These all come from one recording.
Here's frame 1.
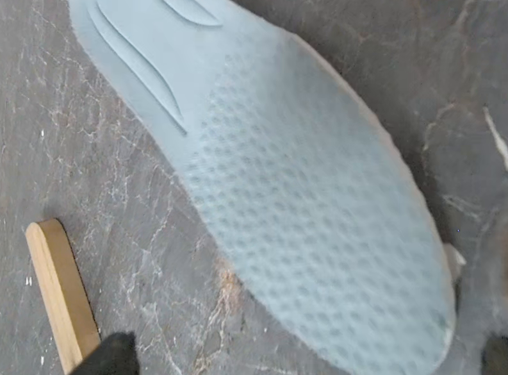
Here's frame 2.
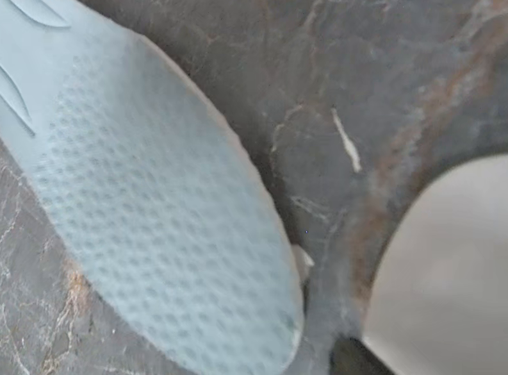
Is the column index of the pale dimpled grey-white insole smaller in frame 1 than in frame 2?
no

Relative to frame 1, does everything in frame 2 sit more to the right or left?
left

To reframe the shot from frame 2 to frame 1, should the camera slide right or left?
left

